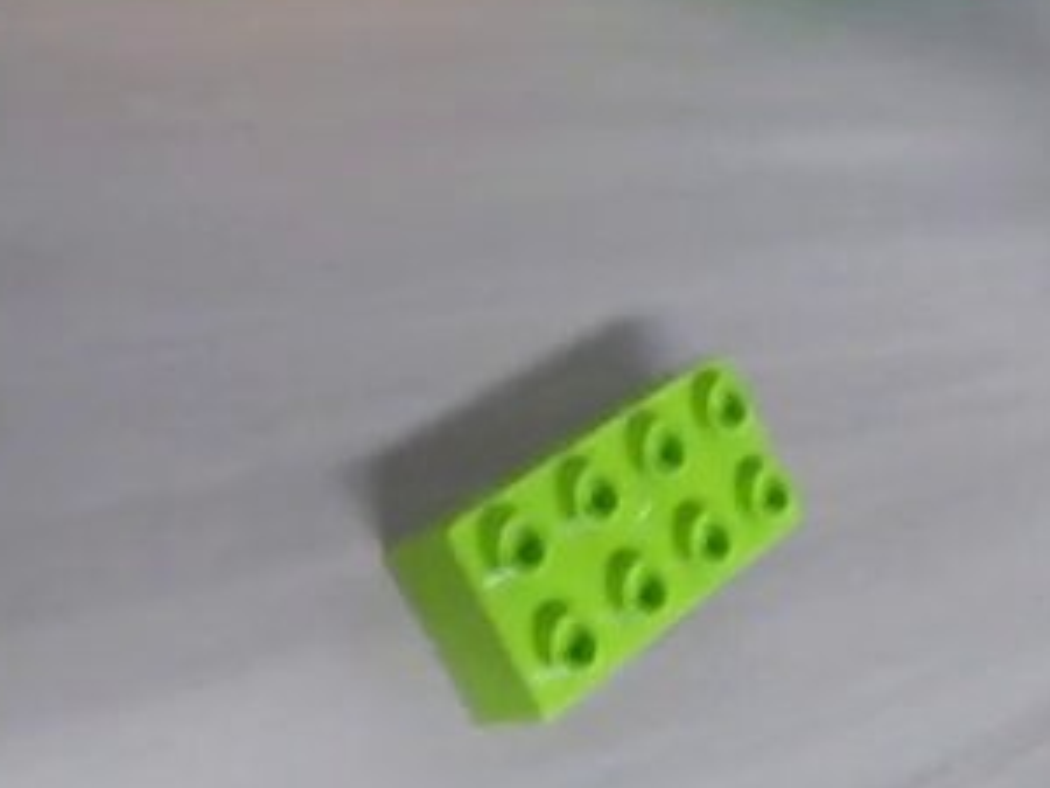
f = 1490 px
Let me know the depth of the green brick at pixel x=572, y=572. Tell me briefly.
The z-distance from the camera to the green brick at pixel x=572, y=572 is 22.0 cm.
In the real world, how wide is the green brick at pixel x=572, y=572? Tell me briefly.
Measured across, the green brick at pixel x=572, y=572 comes to 3.2 cm.
